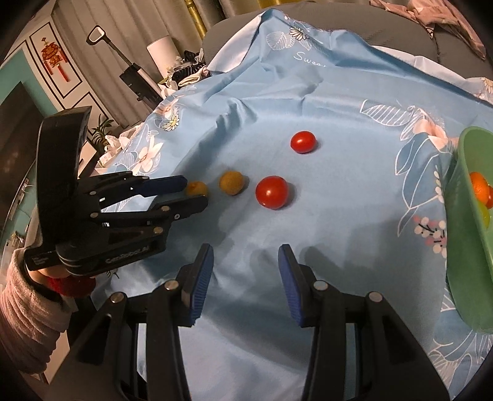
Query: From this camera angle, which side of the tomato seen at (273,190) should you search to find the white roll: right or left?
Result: Left
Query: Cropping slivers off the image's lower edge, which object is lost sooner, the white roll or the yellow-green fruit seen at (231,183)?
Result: The yellow-green fruit
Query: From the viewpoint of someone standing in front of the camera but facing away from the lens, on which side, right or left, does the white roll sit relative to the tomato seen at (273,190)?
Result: Left
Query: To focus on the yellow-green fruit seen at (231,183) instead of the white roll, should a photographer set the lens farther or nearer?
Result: Nearer
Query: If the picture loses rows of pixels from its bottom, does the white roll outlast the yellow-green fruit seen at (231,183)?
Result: Yes
